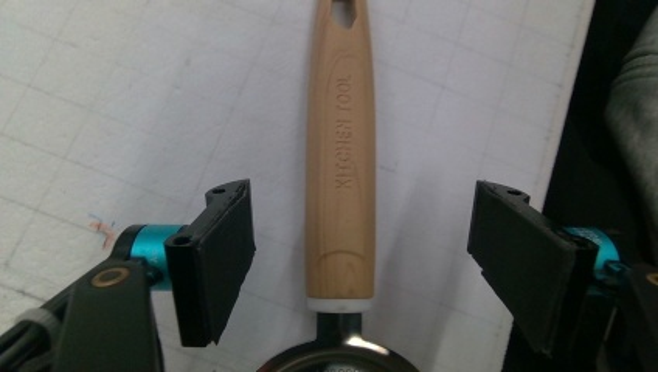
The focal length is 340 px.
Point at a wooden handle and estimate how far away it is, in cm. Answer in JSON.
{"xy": [342, 92], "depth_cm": 11.0}
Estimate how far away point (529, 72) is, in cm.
13.7
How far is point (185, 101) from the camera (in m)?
0.12
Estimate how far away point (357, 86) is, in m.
0.11
